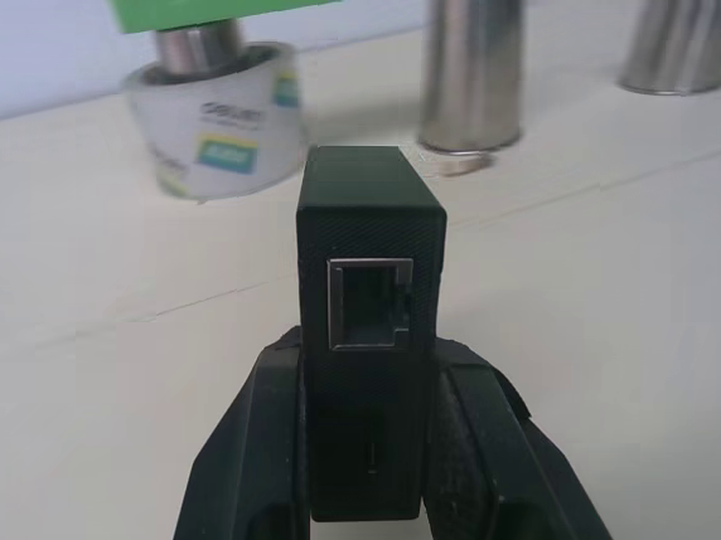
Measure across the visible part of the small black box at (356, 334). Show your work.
True size ≈ 2.0 cm
Endpoints: (301, 334), (435, 334)
Size in the image = 435 − 301 = 134 px
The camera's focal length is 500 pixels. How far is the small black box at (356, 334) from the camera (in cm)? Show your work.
Depth = focal length × true size / size in the image = 500 × 2.0 / 134 = 7.5 cm
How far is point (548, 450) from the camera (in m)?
0.07
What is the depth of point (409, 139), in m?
0.31
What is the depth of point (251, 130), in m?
0.26
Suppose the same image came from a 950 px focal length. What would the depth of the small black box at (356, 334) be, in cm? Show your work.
Depth = focal length × true size / size in the image = 950 × 2.0 / 134 = 14.2 cm
